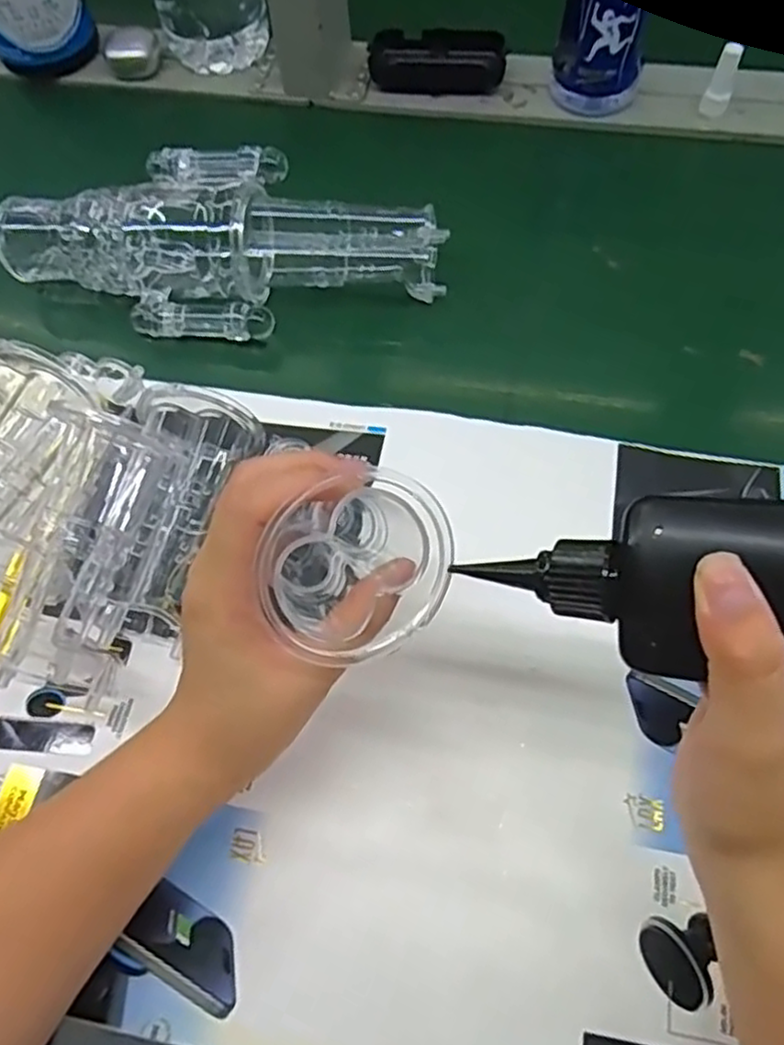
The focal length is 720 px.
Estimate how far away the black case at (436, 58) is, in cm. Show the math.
Opposite edges: (367, 61), (506, 61)
Actual span ≈ 11.5 cm
Apparent span = 506 - 367 = 139 px
Distance = focal length * actual span / apparent span = 720 * 11.5 / 139 = 59.6 cm
